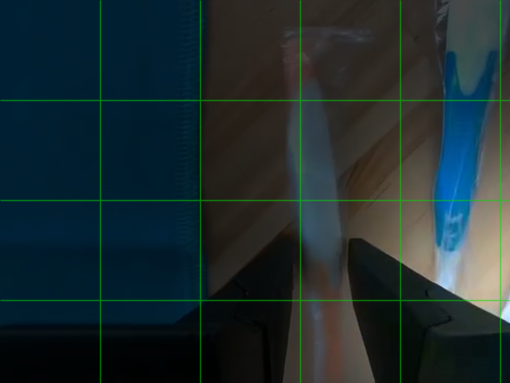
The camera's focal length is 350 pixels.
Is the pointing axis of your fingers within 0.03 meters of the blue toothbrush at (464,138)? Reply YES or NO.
NO
